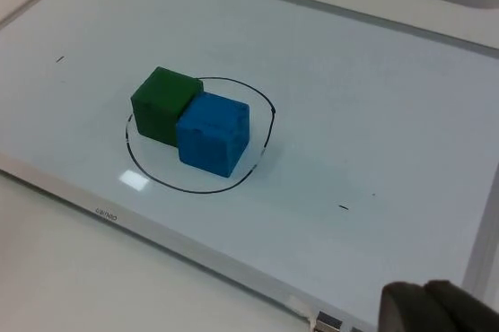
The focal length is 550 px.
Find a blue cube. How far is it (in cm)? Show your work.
Pixel: (213, 129)
Edge pixels: (200, 168), (224, 98)
Span in the image = sqrt((224 - 200)^2 + (168 - 98)^2) = 74 px
Real span ≈ 6.6 cm
Depth = focal length * real span / span in the image = 550 * 6.6 / 74 = 49.1 cm
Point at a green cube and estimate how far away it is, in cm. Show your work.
Pixel: (167, 93)
Edge pixels: (146, 137), (177, 73)
Span in the image = sqrt((177 - 146)^2 + (137 - 73)^2) = 71 px
Real span ≈ 6.6 cm
Depth = focal length * real span / span in the image = 550 * 6.6 / 71 = 51.1 cm
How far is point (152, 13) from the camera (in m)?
0.67
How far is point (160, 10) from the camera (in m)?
0.67
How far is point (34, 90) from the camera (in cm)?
58.4
